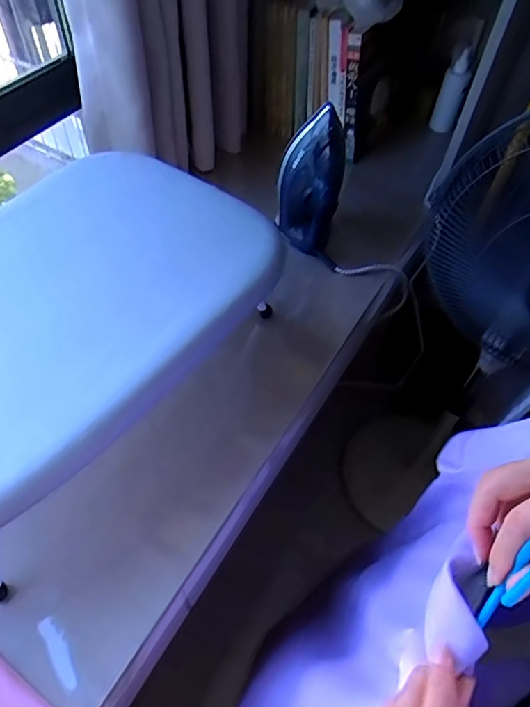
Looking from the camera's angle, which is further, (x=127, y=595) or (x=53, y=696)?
(x=127, y=595)

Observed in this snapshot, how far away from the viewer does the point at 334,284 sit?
85.7 cm

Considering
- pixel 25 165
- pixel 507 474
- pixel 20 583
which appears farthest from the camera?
pixel 25 165

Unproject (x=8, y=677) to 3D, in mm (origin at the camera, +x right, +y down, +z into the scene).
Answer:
(-253, 319, 496)

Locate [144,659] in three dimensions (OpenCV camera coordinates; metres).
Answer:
(-0.133, 0.337, 0.555)

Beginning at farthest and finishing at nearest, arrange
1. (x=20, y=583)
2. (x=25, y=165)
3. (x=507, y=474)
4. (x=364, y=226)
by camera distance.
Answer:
(x=25, y=165)
(x=364, y=226)
(x=20, y=583)
(x=507, y=474)

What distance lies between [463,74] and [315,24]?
32.7 cm

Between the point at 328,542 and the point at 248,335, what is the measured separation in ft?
2.709

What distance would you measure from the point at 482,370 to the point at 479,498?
2.388 ft

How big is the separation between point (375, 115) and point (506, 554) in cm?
98.2

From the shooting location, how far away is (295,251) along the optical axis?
2.887 feet

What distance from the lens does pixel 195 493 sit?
70.4 centimetres

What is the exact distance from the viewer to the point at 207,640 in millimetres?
1267

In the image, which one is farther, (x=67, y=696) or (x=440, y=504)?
(x=440, y=504)

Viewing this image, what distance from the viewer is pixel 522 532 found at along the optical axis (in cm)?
28.0

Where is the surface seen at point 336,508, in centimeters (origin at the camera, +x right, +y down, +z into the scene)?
(19.4, 41.8, 135.7)

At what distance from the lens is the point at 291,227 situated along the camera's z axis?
34.13 inches

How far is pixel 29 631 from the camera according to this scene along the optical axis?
544mm

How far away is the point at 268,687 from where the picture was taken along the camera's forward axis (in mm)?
618

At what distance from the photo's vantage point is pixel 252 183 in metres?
1.078

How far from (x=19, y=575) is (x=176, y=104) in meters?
0.752

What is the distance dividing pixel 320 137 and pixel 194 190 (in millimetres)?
203

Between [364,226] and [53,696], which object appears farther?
[364,226]
